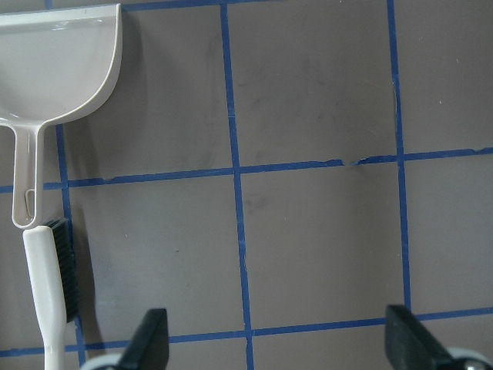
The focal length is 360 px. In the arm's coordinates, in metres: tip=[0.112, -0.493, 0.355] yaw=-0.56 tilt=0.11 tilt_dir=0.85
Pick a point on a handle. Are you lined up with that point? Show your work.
Handle: at (29, 138)
Where the gripper would land: (253, 227)
Error right in the image ≈ -0.284 m
Error up in the image ≈ 0.125 m
Image right, in the arm's axes = (cos(yaw), sin(yaw)) = (cos(-0.56), sin(-0.56)) = (0.847, -0.531)
Image up, in the arm's axes = (-sin(yaw), cos(yaw)) = (0.531, 0.847)
Move = error right · image right + error up · image up = -0.284 · (0.847, -0.531) + 0.125 · (0.531, 0.847) = (-0.174, 0.257) m
Goal = tip + move = (0.112, -0.493) + (-0.174, 0.257) = (-0.062, -0.236) m
Distance to move = √((-0.174)² + 0.257²) = 0.310 m
Lined up (within 0.02 m)? 0.310 ≥ 0.02, so no
